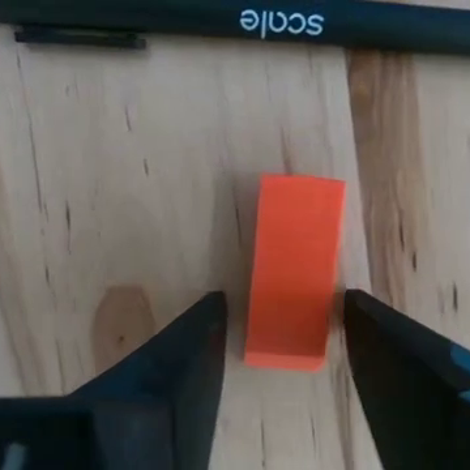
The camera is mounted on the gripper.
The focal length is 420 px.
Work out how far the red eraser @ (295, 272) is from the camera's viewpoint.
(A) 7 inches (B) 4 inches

B

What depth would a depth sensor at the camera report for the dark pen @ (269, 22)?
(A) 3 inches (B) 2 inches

A

